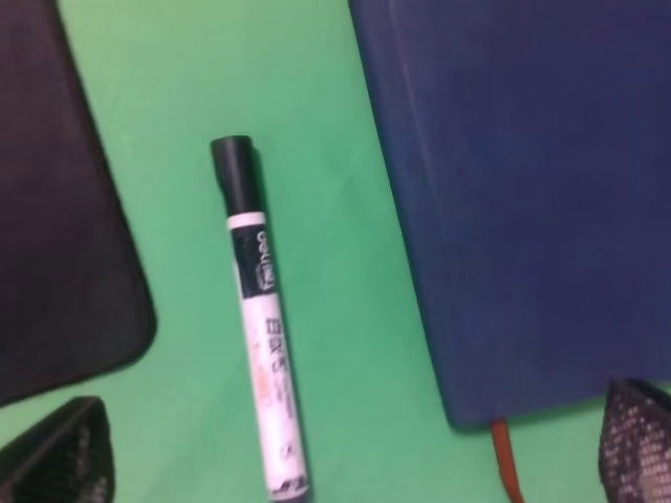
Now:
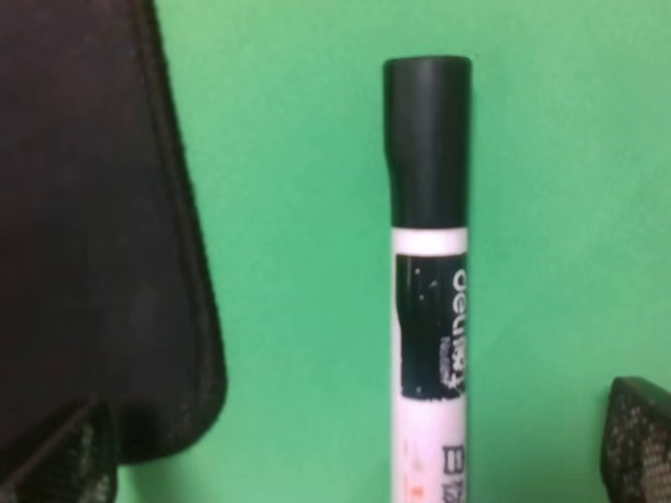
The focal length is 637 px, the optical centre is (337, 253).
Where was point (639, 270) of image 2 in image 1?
[358, 225]
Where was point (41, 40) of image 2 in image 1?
[44, 157]
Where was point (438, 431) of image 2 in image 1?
[262, 312]
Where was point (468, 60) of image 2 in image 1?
[249, 137]
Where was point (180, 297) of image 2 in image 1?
[125, 272]
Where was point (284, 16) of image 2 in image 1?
[163, 130]
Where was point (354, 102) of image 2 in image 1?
[203, 165]
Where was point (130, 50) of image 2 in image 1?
[88, 156]
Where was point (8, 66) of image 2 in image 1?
[28, 172]
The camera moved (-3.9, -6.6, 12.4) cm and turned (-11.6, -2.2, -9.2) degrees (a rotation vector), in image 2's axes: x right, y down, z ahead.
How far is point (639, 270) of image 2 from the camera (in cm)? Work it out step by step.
Same point in image 1: (358, 225)
Lens distortion: small
Without the rotation = (358, 225) rotated by (11.6, 2.2, 9.2) degrees = (398, 99)
Parallax in x = 398 - 639 = -241 px
Pixels from centre = 398 - 337 = 61 px
Depth = (focal length * move right - pixels from centre * move ahead) / parallax = (637 * (-3.9) - 61 * 12.4) / (-241) = (-2484.3 - 756.4) / (-241) = -3240.7 / (-241) = 13.4 cm
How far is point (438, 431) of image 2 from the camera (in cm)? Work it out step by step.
Same point in image 1: (262, 312)
Lens distortion: small
Without the rotation = (262, 312) rotated by (11.6, 2.2, 9.2) degrees = (288, 172)
Parallax in y = 172 - 431 = -259 px
Pixels from centre = 172 - 253 = -81 px
Depth = (focal length * move down - pixels from centre * move ahead) / parallax = (637 * (-6.6) - (-81) * 12.4) / (-259) = (-4204.2 - (-1004.4)) / (-259) = -3199.8 / (-259) = 12.4 cm
